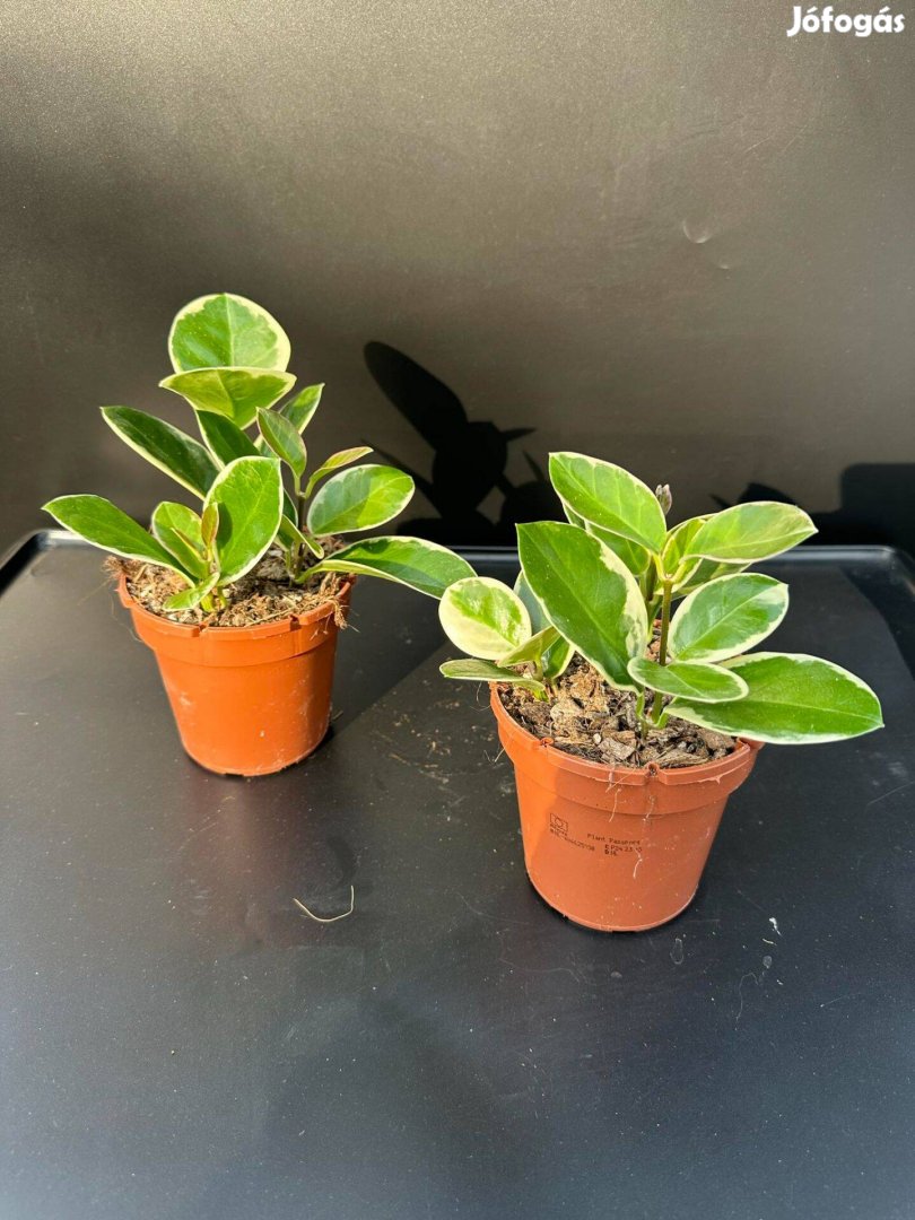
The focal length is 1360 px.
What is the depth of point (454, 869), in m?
0.627
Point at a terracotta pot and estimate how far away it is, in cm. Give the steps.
Location: (616, 827)
Endpoints: (519, 805), (709, 850)
Size in pixels = sqrt((709 - 519)^2 + (850 - 805)^2) = 195 px
True size: about 8.1 cm
Depth = focal length * true size / size in pixels = 1360 * 8.1 / 195 = 56.5 cm
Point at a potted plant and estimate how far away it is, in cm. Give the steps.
Location: (249, 542)
Endpoints: (227, 293), (268, 773)
Size in pixels = sqrt((268 - 227)^2 + (773 - 293)^2) = 482 px
True size: about 22.3 cm
Depth = focal length * true size / size in pixels = 1360 * 22.3 / 482 = 62.9 cm
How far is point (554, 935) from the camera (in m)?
0.596
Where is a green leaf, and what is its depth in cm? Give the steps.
Location: (790, 702)
Endpoints: (670, 704), (878, 702)
Size in pixels = sqrt((878 - 670)^2 + (704 - 702)^2) = 208 px
True size: about 7.8 cm
Depth = focal length * true size / size in pixels = 1360 * 7.8 / 208 = 51.0 cm
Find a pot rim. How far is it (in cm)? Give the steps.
Location: (621, 773)
Endpoints: (497, 721), (743, 763)
Size in pixels = sqrt((743 - 497)^2 + (763 - 721)^2) = 250 px
True size: about 9.7 cm
Depth = focal length * true size / size in pixels = 1360 * 9.7 / 250 = 52.8 cm
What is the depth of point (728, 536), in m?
0.528
